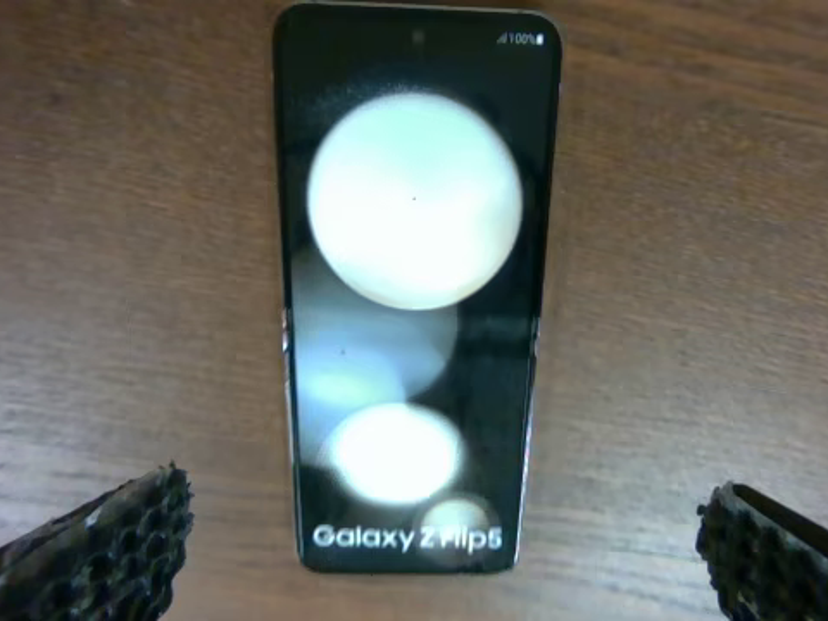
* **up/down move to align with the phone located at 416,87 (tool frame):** 61 millimetres up.
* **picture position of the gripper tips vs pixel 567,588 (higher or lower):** Higher.
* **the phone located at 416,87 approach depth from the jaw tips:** 79 millimetres.
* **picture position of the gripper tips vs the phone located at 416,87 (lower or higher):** Lower.
